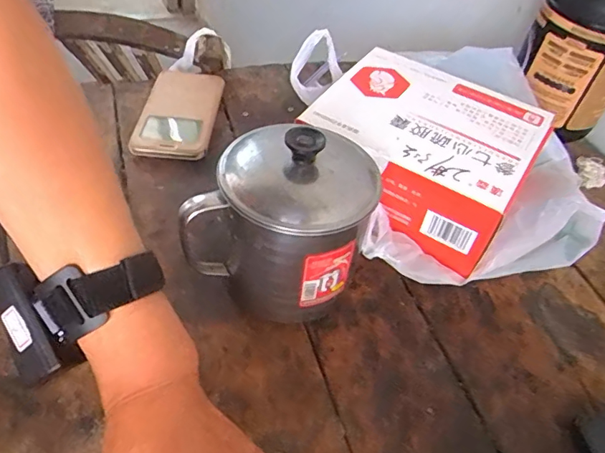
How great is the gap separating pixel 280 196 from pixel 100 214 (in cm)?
10.6

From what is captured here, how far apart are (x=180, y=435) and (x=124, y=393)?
0.04m

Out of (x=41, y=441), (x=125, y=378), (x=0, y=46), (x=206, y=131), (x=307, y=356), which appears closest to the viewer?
(x=0, y=46)

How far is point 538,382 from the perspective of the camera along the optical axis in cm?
35.8

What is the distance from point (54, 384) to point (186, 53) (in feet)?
1.34

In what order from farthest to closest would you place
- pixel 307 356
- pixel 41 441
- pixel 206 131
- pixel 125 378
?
pixel 206 131, pixel 307 356, pixel 41 441, pixel 125 378

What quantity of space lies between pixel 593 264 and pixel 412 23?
2.161 ft

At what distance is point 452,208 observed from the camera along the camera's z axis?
0.38 m

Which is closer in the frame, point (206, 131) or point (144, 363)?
point (144, 363)

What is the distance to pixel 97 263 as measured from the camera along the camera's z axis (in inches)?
10.10

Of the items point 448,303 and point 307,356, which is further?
point 448,303

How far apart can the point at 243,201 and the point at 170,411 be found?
125mm

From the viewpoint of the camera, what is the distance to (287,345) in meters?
0.36

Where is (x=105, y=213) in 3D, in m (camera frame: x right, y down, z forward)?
(-0.102, -0.007, 0.259)

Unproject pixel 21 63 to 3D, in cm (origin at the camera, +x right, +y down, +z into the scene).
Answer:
(-13.1, -7.6, 23.3)

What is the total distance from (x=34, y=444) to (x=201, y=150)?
0.28 metres

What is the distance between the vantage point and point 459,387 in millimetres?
352

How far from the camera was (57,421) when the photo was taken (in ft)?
1.02

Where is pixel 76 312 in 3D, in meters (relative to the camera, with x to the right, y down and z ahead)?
(-0.115, 0.044, 0.255)

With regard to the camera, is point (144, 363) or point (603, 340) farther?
point (603, 340)

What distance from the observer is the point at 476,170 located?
1.238 ft

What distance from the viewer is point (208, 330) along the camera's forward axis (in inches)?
14.33

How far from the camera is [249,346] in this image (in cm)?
35.8
